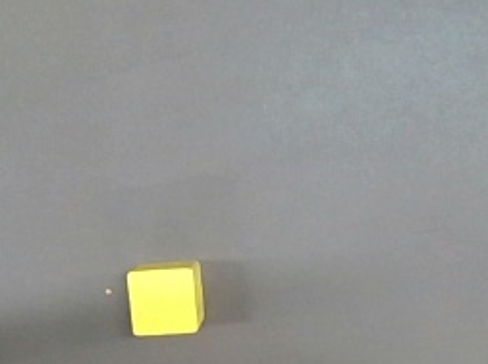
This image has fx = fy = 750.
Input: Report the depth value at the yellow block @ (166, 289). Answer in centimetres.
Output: 55 cm.
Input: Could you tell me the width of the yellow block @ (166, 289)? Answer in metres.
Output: 0.05 m.
